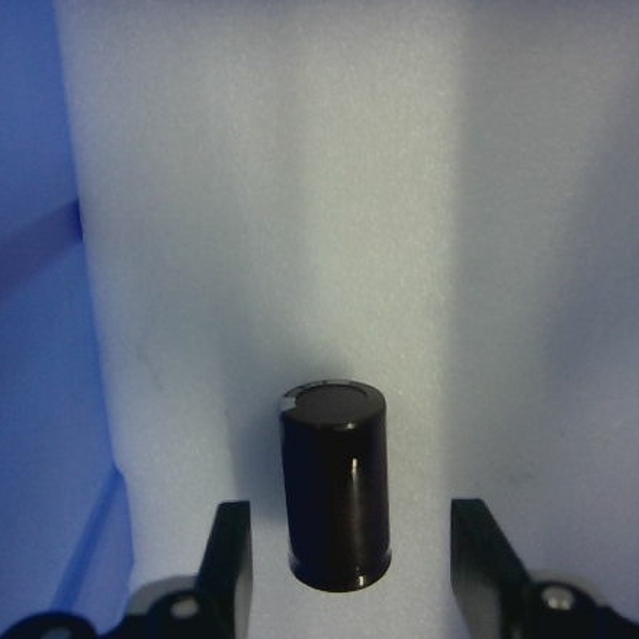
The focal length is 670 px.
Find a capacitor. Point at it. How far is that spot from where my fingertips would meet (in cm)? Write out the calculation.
Where the fingertips would meet: at (350, 538), depth ≈ 16.0 cm
Capacitor: at (333, 420), depth ≈ 18.6 cm
Ahead = object depth - fingertip depth = 18.6 - 16.0 = 2.6 cm
Right of the fingertips ≈ -0.3 cm
Down from the fingertips ≈ -2.3 cm
Straight-line distance = √(ahead² + right² + down²) = √(2.6² + (-0.3)² + (-2.3)²) = 3.5 cm
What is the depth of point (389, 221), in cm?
20.2
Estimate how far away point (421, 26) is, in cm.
18.7
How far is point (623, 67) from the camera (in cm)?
19.2
